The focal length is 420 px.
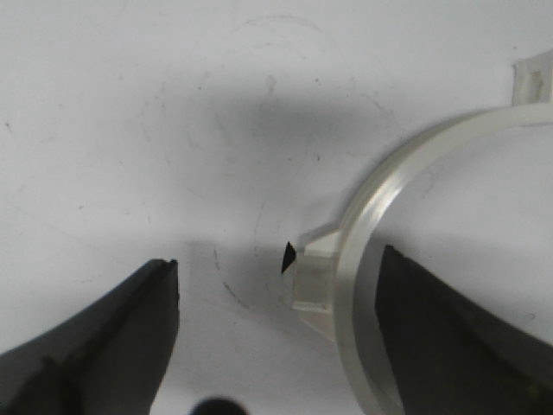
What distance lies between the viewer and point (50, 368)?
6.3cm

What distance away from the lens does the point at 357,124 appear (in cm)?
14.4

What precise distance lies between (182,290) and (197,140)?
0.05 m

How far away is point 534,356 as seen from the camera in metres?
0.07

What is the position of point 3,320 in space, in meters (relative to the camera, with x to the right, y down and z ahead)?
(-0.096, 0.046, 0.149)

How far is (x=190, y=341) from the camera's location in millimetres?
149

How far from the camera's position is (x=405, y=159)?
0.13m

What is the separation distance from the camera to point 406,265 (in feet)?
0.36

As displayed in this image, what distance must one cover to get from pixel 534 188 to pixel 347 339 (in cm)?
8.2

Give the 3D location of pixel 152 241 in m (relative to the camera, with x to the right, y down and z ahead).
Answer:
(-0.043, 0.018, 0.147)

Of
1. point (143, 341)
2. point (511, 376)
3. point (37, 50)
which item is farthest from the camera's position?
point (37, 50)

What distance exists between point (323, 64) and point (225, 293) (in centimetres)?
8.5

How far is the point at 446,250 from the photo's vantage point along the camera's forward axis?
0.15 metres

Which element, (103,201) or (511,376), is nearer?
(511,376)

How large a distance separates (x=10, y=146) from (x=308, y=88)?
10.3 centimetres

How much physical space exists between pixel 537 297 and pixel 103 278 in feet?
0.49

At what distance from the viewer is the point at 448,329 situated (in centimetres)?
8.5

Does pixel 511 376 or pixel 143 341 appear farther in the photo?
pixel 143 341

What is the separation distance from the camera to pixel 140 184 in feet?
0.48

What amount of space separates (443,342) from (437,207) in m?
0.07

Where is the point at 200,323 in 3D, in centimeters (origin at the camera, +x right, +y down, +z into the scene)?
(-2.7, 4.7, 14.8)

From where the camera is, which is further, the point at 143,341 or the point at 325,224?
the point at 325,224

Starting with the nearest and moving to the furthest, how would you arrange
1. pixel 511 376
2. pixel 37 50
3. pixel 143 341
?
pixel 511 376 < pixel 143 341 < pixel 37 50
